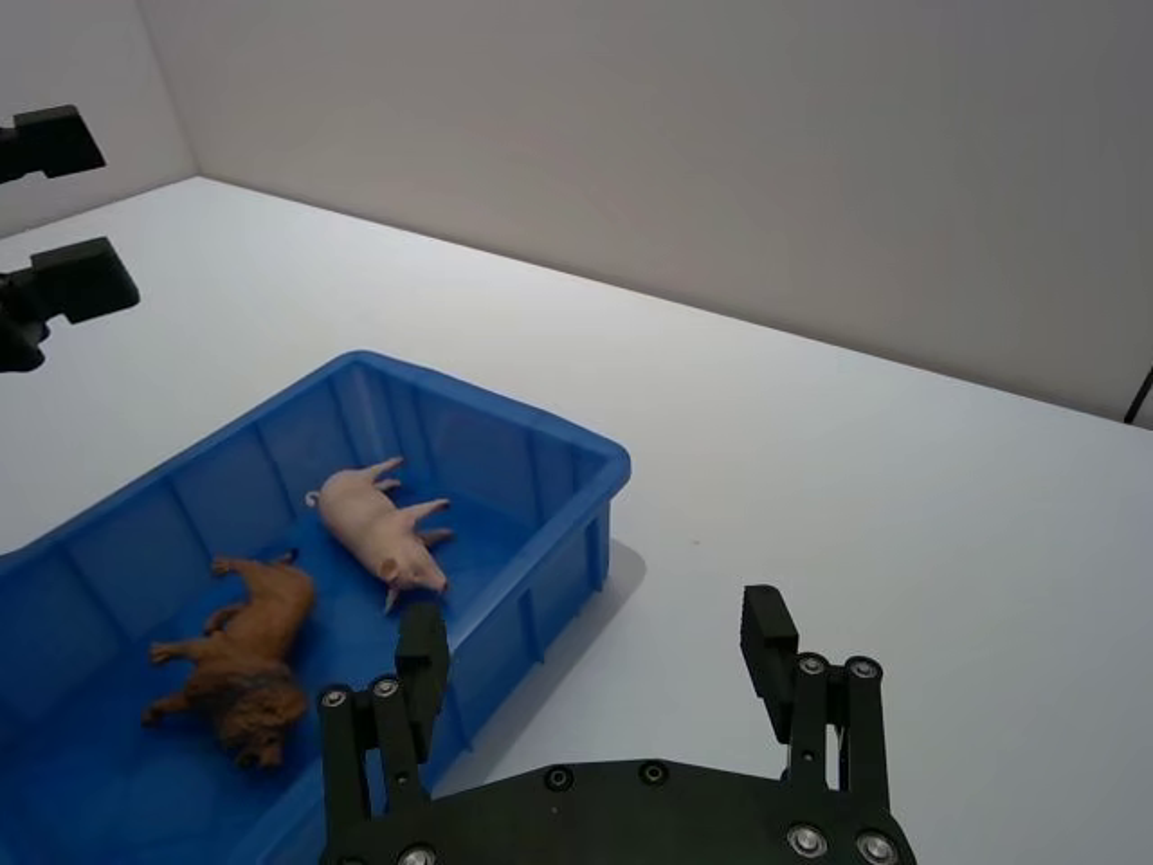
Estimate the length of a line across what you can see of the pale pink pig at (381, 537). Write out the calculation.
True span ≈ 4.1 cm
Edges: (357, 557), (425, 502)
Apparent span = sqrt((425 - 357)^2 + (557 - 502)^2) = 87 px
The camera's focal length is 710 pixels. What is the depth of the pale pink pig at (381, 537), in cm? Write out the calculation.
Depth = focal length * true span / apparent span = 710 * 4.1 / 87 = 33.5 cm
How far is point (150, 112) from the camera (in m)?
0.812
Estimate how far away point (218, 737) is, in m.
0.283
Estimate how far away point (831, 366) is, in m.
0.474
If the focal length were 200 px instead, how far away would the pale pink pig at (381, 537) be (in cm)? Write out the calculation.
Depth = focal length * true span / apparent span = 200 * 4.1 / 87 = 9.4 cm
